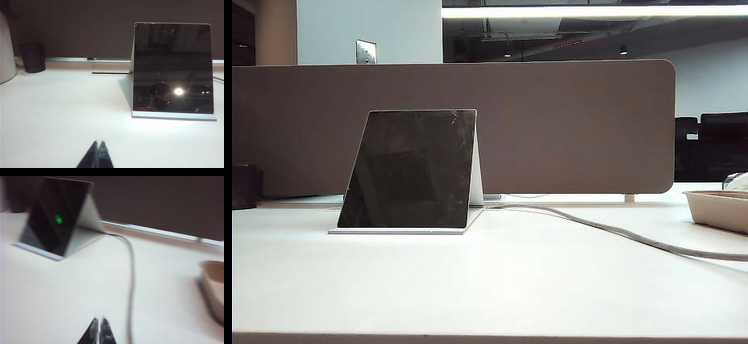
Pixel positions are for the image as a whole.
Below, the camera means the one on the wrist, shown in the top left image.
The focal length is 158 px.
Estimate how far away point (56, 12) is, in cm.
62.2
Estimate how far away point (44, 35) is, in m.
0.673
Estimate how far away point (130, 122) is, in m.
0.357
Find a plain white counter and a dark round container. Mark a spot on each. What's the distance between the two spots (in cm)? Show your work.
Plain white counter: at (52, 116), depth ≈ 37.6 cm
Dark round container: at (32, 57), depth ≈ 58.3 cm
Difference across the image ≈ 23.1 cm
Depth difference = 58.3 - 37.6 = 20.7 cm
Distance = √(difference across the image² + depth difference²) = √(23.1² + 20.7²) = 31.0 cm
